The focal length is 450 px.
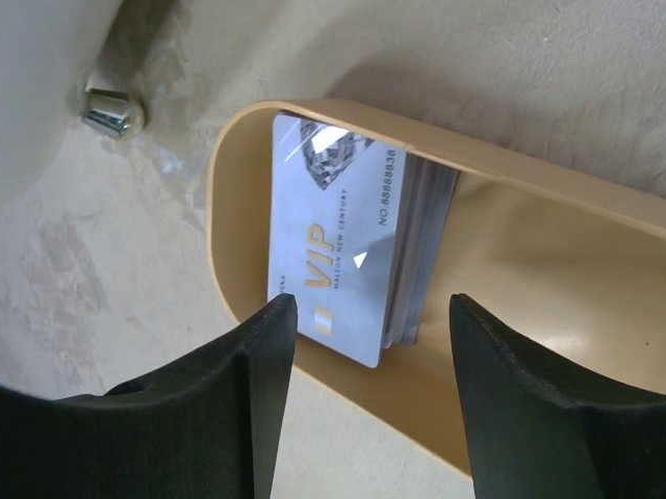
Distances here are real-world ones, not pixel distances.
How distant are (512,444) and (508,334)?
31 millimetres

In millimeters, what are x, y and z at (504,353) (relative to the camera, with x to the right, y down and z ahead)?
(35, 21, 89)

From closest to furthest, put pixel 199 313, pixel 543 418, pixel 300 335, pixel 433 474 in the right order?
pixel 543 418 < pixel 300 335 < pixel 433 474 < pixel 199 313

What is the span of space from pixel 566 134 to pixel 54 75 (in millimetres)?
184

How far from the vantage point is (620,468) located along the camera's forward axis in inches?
1.88

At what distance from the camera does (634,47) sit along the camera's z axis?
12.0cm

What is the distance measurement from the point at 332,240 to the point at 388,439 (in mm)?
120

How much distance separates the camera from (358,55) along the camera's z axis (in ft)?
0.566

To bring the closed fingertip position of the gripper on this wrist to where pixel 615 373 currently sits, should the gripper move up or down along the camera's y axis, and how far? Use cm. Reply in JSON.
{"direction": "down", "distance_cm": 2.5}

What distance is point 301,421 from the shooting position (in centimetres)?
26.3

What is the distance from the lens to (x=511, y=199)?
0.150m

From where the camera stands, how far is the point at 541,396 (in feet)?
0.211

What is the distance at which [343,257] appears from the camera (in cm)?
16.3

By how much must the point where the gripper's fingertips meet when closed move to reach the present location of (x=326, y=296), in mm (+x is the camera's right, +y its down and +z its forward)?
(-15, 0, 25)

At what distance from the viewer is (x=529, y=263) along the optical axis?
152 mm

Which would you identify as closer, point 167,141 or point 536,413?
point 536,413

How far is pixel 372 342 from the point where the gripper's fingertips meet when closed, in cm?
2.4

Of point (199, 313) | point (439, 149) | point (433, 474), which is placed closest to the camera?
point (439, 149)

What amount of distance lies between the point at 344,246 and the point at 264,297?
58mm

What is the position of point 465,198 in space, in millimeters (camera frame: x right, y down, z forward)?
(48, -19, 160)

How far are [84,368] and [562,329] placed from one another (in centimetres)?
42.1

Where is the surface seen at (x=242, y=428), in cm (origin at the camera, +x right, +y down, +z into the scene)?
(-1.8, 3.5, 9.0)

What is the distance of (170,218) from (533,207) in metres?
0.210

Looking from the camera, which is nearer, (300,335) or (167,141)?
(300,335)

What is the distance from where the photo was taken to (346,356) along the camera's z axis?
0.185 meters

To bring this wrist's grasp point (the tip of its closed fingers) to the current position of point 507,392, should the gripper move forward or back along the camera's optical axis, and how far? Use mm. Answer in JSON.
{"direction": "back", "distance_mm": 69}
